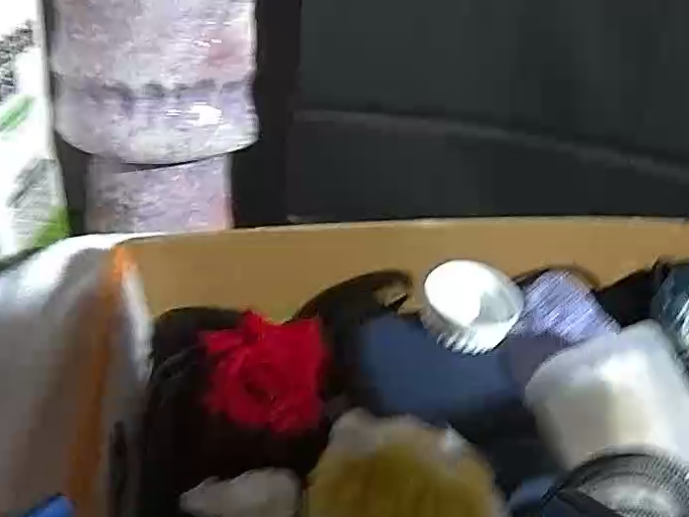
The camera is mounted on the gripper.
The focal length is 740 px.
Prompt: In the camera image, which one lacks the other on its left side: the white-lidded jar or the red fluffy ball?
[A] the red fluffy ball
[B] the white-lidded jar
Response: A

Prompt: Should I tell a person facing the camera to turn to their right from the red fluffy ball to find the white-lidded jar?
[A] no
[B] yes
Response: A

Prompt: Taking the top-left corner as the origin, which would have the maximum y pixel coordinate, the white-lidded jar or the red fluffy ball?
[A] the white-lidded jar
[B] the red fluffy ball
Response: B

